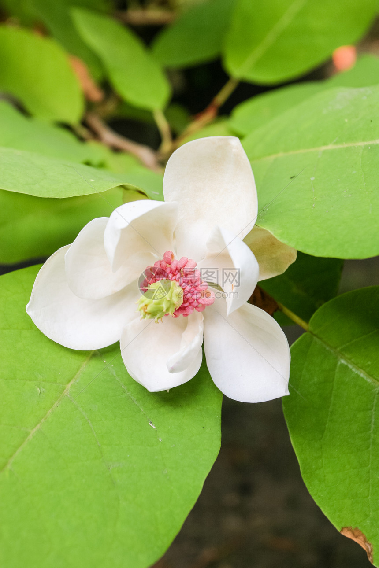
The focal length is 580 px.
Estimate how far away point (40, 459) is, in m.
0.170
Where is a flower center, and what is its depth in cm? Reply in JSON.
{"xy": [173, 288], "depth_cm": 17.7}
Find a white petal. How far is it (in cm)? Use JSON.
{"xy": [209, 191], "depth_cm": 17.9}
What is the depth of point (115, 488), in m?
0.170
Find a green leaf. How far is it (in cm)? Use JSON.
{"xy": [124, 60], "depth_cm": 32.0}
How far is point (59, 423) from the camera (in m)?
0.176
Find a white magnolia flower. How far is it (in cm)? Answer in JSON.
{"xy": [181, 266], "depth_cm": 18.4}
